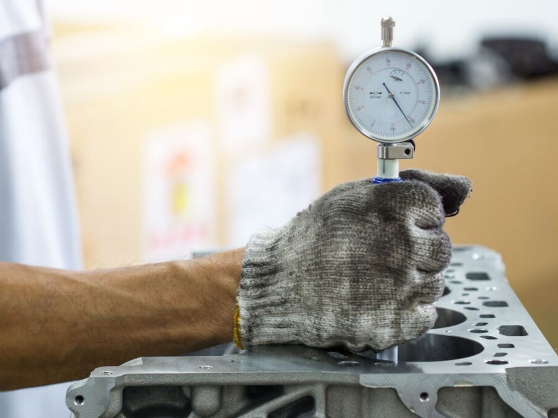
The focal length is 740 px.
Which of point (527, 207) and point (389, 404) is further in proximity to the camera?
point (527, 207)

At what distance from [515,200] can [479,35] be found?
101 centimetres

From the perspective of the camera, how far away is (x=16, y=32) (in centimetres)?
150

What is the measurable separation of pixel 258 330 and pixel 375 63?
0.38m

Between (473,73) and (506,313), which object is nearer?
(506,313)

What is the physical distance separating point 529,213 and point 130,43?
2301 mm

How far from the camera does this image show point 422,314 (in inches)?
35.1

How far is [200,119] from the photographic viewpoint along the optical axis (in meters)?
2.83

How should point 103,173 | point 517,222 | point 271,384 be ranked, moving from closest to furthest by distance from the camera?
1. point 271,384
2. point 103,173
3. point 517,222

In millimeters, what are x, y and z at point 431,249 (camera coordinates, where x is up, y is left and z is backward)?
(-48, -182, -879)

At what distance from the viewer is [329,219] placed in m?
0.91

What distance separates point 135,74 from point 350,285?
1.85m

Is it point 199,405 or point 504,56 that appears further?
point 504,56

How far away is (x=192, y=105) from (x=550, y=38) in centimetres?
256

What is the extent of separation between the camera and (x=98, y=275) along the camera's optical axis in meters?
1.03

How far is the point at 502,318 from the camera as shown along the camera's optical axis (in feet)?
3.29

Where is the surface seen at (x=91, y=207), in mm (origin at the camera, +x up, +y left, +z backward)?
(6, 609, -2414)

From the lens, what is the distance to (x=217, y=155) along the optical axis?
2918 mm

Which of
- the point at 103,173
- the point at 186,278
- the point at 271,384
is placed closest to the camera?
the point at 271,384

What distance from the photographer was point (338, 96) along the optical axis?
11.7ft

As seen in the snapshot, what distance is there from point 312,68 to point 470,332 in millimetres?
2569

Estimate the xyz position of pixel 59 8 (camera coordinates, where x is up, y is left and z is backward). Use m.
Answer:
(0.62, 0.68, -2.30)

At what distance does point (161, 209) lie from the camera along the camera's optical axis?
2.69 metres
